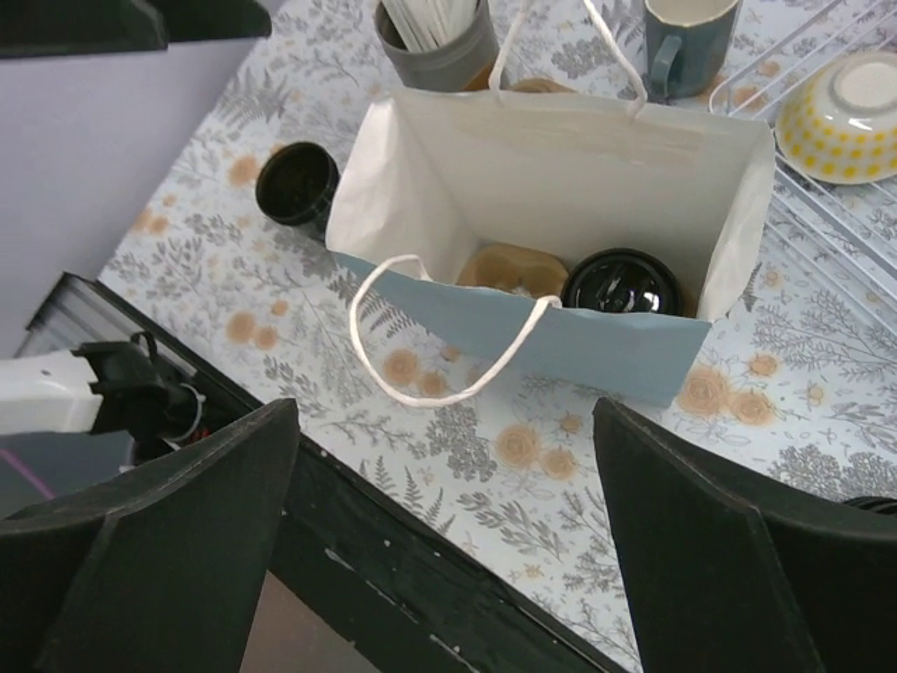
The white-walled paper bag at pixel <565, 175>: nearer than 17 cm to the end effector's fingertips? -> no
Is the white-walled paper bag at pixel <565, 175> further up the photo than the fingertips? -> yes
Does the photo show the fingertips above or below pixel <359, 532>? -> above
